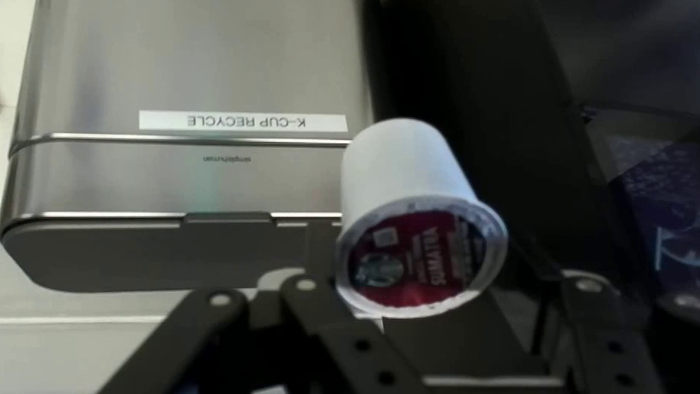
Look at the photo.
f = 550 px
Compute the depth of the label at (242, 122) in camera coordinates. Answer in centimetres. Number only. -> 31.4
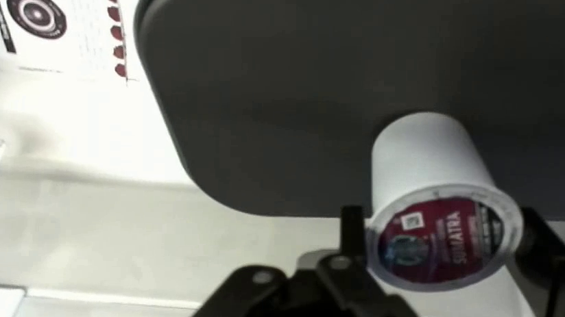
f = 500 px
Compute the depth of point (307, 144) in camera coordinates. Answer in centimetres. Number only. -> 19.2
